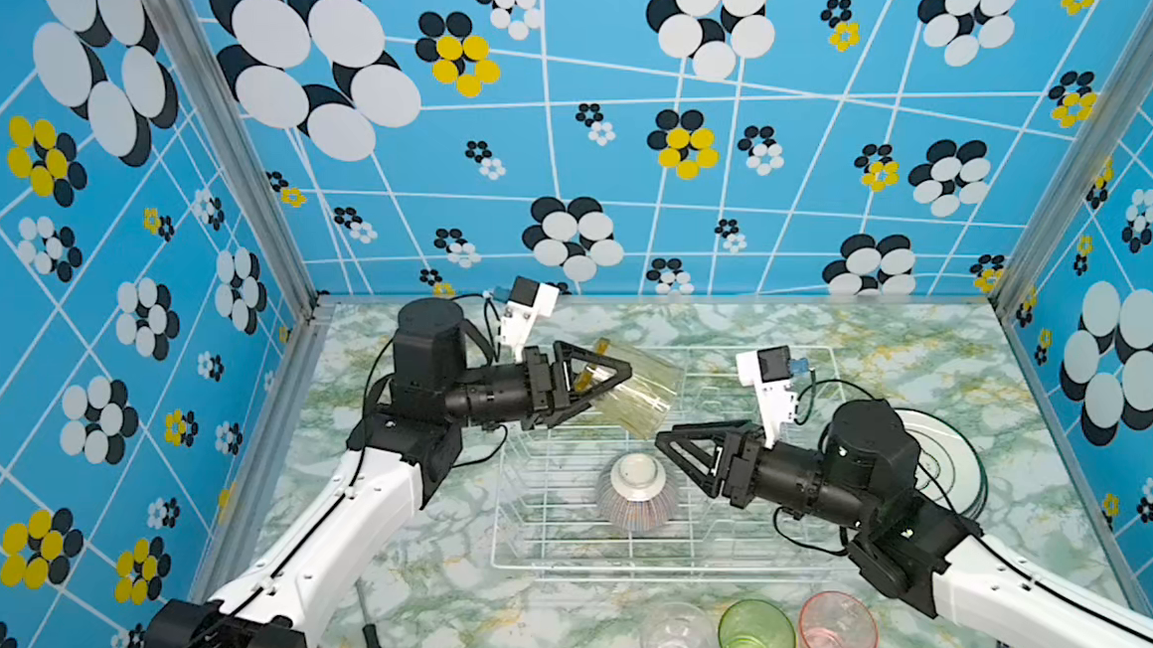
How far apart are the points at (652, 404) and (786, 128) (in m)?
0.537
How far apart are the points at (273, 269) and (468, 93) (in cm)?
45.4
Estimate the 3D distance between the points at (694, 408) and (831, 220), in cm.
37.3
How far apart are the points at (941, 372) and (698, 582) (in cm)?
52.5
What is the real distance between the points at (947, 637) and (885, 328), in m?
0.501
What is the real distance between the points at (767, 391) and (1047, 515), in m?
0.557
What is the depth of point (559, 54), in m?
0.953
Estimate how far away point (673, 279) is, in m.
1.243
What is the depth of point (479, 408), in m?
0.680
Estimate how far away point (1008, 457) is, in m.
1.027
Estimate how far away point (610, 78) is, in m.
0.973
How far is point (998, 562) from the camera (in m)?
0.550
